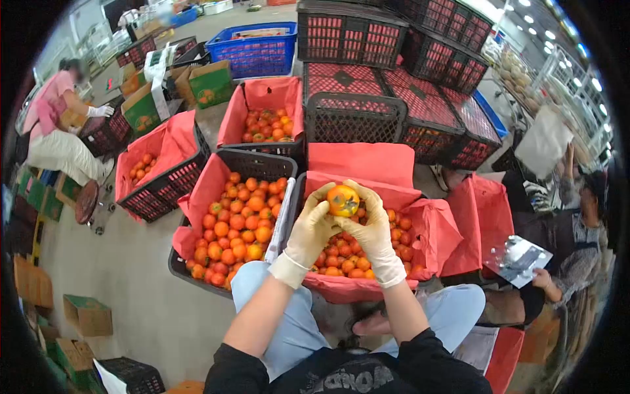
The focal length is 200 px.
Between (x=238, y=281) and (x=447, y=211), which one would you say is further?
(x=447, y=211)

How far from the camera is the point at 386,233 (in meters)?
0.339

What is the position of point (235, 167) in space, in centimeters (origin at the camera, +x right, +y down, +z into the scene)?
(-31.7, -14.7, 79.0)

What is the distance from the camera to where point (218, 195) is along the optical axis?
0.786 m

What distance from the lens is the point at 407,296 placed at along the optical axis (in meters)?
0.339

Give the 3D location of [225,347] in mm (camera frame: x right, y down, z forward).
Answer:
(-158, 261, 272)

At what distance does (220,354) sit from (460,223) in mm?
1001

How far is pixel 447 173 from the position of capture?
1058 mm

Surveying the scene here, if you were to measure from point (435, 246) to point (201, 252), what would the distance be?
79.9cm

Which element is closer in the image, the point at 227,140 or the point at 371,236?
the point at 371,236

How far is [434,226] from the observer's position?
0.609 meters

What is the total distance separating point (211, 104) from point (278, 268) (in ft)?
4.440

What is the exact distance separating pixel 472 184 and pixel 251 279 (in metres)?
0.941

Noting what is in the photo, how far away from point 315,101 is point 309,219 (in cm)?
42.6

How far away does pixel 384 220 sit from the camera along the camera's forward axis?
34.0cm

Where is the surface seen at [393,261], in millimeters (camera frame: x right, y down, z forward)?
(147, 107, 338)

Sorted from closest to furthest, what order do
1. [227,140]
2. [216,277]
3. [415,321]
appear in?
1. [415,321]
2. [216,277]
3. [227,140]

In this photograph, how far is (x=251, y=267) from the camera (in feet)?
1.264

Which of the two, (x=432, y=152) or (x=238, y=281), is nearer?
(x=238, y=281)

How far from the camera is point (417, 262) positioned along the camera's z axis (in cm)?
66.5

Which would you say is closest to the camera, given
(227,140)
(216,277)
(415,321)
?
(415,321)

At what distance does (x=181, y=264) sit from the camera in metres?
0.558

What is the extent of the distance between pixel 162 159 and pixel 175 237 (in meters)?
0.496
